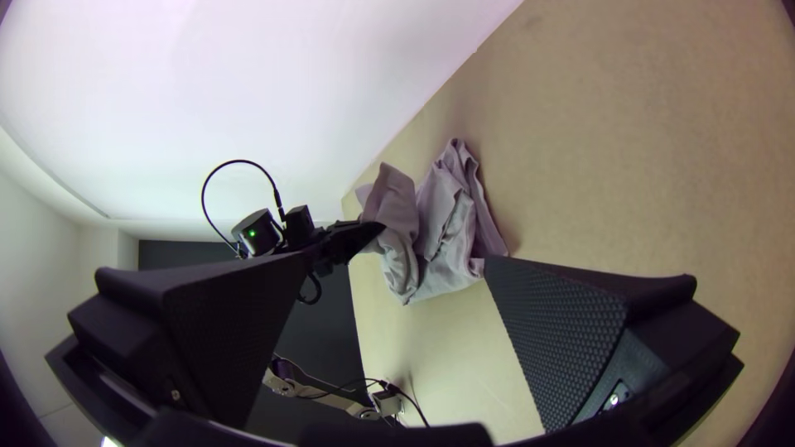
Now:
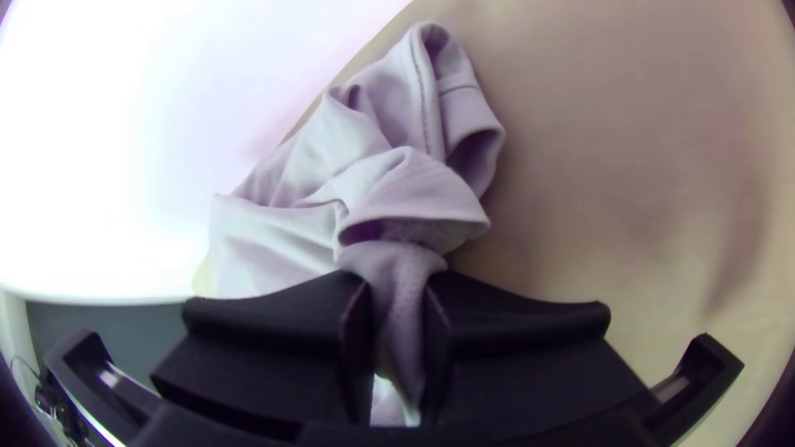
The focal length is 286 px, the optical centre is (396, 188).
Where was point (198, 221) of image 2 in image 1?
[391, 118]
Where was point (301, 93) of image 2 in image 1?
[482, 32]
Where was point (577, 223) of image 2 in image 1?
[582, 55]
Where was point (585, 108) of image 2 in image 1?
[581, 27]
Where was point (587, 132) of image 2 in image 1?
[582, 32]
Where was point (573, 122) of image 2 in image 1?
[578, 31]
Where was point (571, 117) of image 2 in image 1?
[578, 30]
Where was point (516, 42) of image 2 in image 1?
[563, 11]
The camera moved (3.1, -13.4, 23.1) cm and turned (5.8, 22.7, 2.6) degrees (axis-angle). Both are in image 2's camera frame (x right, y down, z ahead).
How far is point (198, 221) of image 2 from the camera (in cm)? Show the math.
Match in image 1: (391, 118)
Lens distortion: too large to triangulate
Estimated depth ≈ 33.3 cm
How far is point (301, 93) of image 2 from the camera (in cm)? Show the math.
Match in image 1: (482, 32)
Lens distortion: too large to triangulate
Estimated depth ≈ 19.0 cm
